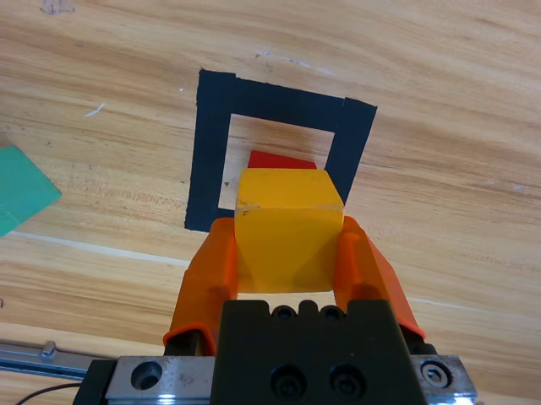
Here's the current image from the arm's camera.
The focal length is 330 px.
Query: Please identify which of the yellow cube seen at (287, 240) and the point at (143, 143) is nearest the camera.
Result: The yellow cube seen at (287, 240) is the nearer one.
Query: how far the point at (143, 143) from the yellow cube seen at (287, 240)
Result: That's roughly 4.9 inches.
Query: Which is closer: the point at (341, 247), the point at (538, 226)?
Result: The point at (341, 247) is closest.
Query: The point at (415, 327) and the point at (188, 206): how much farther off is the second one?
Result: The point at (188, 206) is 5.1 inches farther back.
Query: What is the depth value of the point at (54, 132)?
Result: Close to 7.8 inches.
